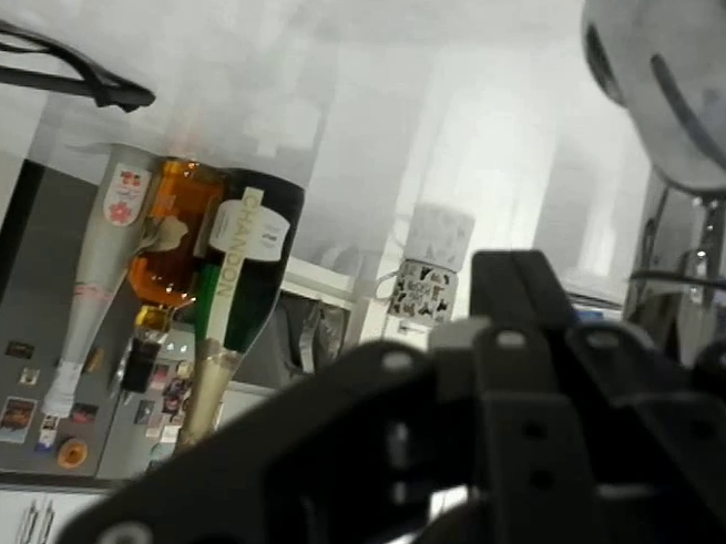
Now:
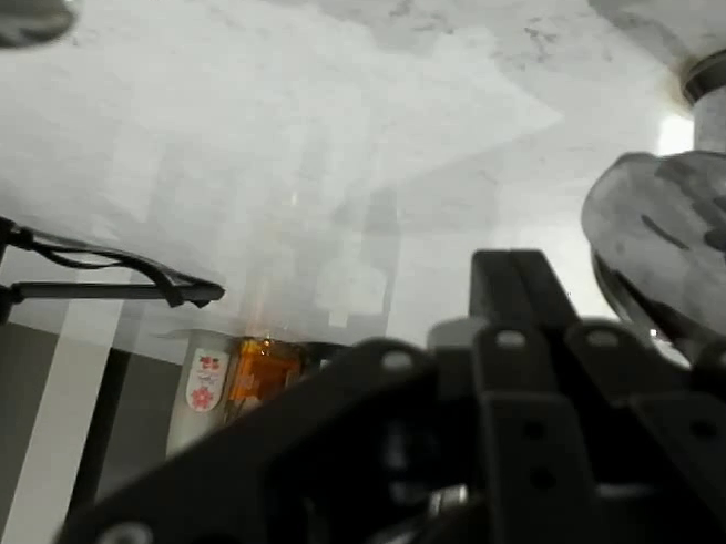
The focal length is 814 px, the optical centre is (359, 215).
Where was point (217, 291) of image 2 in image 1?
[147, 97]
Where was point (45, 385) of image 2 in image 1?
out of view
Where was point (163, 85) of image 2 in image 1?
out of view
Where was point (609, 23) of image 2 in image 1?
out of view
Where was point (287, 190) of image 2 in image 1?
out of view
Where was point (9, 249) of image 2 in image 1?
out of view
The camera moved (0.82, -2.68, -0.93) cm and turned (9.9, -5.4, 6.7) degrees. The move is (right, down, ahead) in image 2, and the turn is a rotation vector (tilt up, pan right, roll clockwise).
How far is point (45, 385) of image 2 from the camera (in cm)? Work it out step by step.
Match in image 1: out of view, so can't triangulate
Depth by eye ≈ 247.6 cm
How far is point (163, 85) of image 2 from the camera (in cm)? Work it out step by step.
Match in image 1: out of view, so can't triangulate
Depth by eye ≈ 30.4 cm
